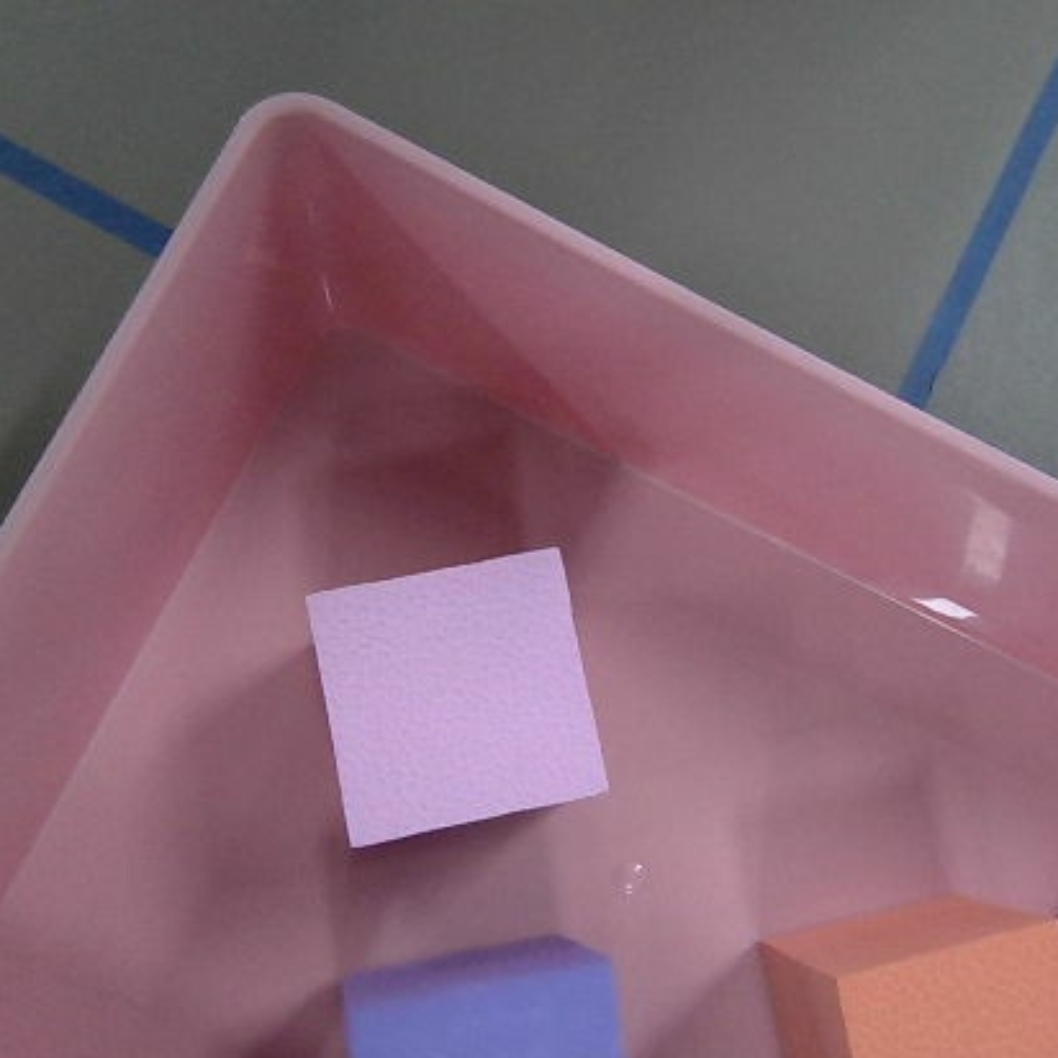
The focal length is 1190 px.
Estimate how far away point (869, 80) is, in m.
0.402
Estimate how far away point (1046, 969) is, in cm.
30.0
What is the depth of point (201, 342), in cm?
28.5
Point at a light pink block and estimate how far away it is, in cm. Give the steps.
Position in the image: (453, 686)
Opposite edges: (332, 720), (581, 672)
Size in pixels = √((581 - 332)² + (720 - 672)²) = 254 px
Physical size ≈ 5.9 cm
Depth = focal length · physical size / size in pixels = 1190 · 5.9 / 254 = 27.6 cm
